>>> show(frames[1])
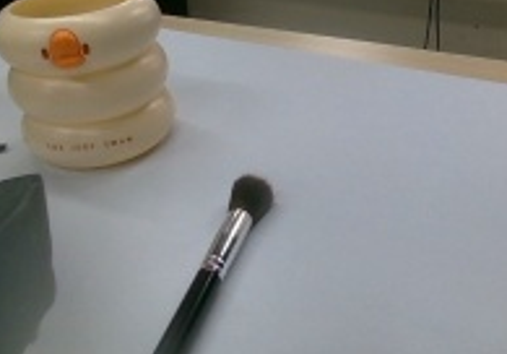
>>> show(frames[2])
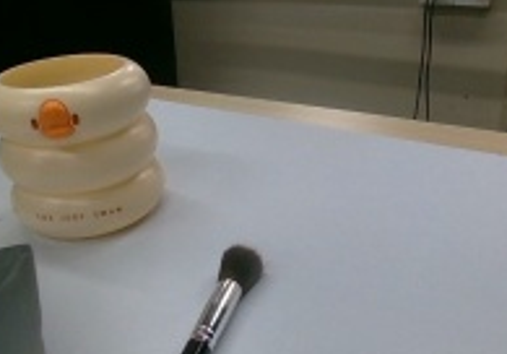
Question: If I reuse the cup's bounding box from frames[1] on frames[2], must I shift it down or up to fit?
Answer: down

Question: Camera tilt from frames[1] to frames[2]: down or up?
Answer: up

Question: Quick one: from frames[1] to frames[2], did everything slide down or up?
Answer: down

